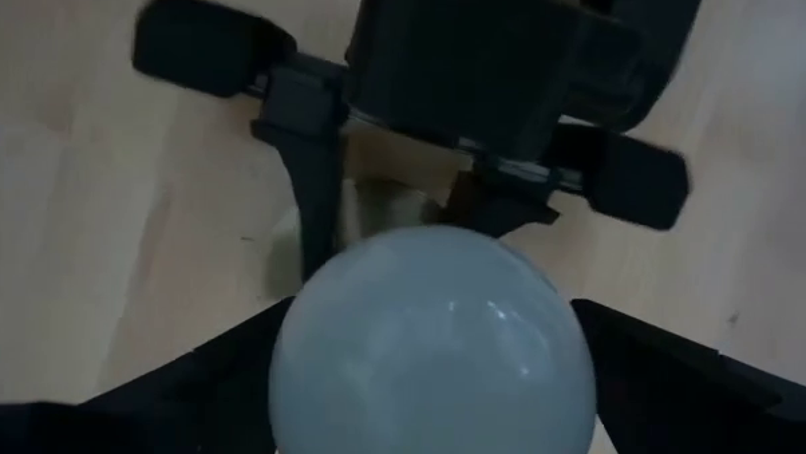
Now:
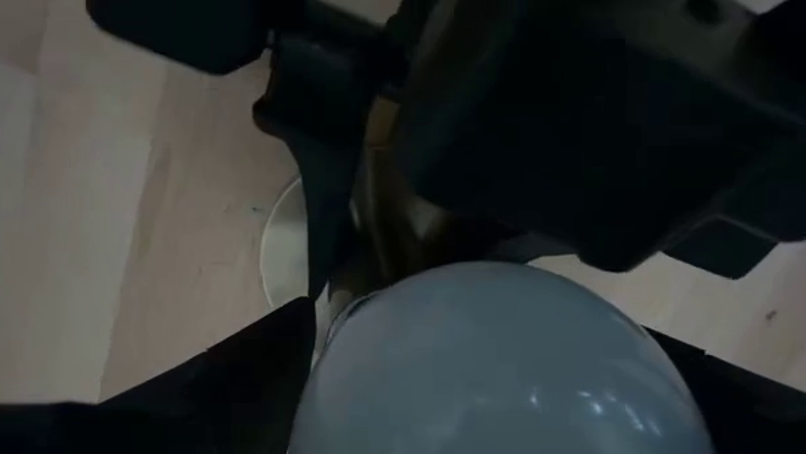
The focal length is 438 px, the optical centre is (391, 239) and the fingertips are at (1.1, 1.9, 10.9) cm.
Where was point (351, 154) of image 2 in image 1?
[327, 150]
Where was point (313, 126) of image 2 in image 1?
[294, 126]
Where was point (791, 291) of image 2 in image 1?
[746, 291]
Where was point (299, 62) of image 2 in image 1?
[285, 86]
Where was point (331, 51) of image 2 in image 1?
[308, 75]
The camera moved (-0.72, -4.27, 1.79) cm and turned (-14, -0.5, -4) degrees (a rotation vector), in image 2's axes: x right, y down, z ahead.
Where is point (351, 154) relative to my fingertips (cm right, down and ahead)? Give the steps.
Match in image 1: (327, 150)
Lens distortion: small
Without the rotation = (327, 150) rotated by (14, 0.5, 4) degrees = (336, 26)
Shift in y = 26 − 154 = -128 px
Pixels from centre = 26 − 239 = -213 px
Depth = (focal length × move down − pixels from centre × move ahead) / shift = (438 × (-4.27) − (-213) × 1.79) / (-128) = (-1870.26 − (-381.27)) / (-128) = -1488.99 / (-128) = 11.6 cm
Right of the camera = (x − centre x) × depth / focal length = (351 − 391) × 11.6 / 438 = -1.1 cm
Down from the camera = (y − centre y) × depth / focal length = (154 − 239) × 11.6 / 438 = -2.3 cm
From the fingertips = (right, down, depth) − fingertips = (-1.1, -2.3, 11.6) − (1.1, 1.9, 10.9) = (-2.2, -4.2, 0.7) cm
If I closed now, would that point be between the fingertips? no
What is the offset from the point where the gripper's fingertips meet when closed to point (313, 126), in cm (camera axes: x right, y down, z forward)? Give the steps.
Match in image 1: (294, 126)
Lens distortion: small
Without the rotation = (294, 126) rotated by (14, 0.5, 4) degrees = (301, -5)
Shift in y = -5 − 126 = -131 px
Pixels from centre = -5 − 239 = -244 px
Depth = (focal length × move down − pixels from centre × move ahead) / shift = (438 × (-4.27) − (-244) × 1.79) / (-131) = (-1870.26 − (-436.76)) / (-131) = -1433.5 / (-131) = 10.9 cm
Right of the camera = (x − centre x) × depth / focal length = (313 − 391) × 10.9 / 438 = -1.9 cm
Down from the camera = (y − centre y) × depth / focal length = (126 − 239) × 10.9 / 438 = -2.8 cm
From the fingertips = (right, down, depth) − fingertips = (-1.9, -2.8, 10.9) − (1.1, 1.9, 10.9) = (-3.0, -4.7, 0.0) cm
If I closed now, would that point be between the fingertips? no
